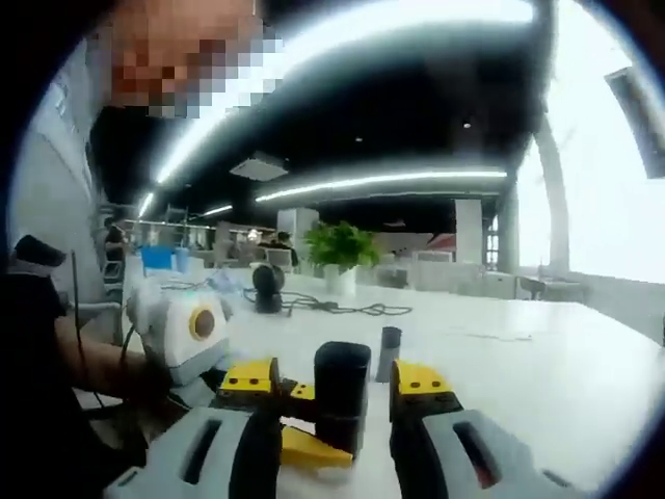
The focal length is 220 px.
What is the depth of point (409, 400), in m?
0.067
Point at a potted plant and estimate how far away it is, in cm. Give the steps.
Location: (343, 246)
Endpoints: (322, 267), (372, 236)
Span in pixels = √((372 - 322)² + (267 - 236)²) = 59 px
Real span ≈ 25.0 cm
Distance = focal length × real span / span in pixels = 220 × 25.0 / 59 = 93.2 cm
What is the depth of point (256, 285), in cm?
57.6
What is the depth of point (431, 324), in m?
0.551
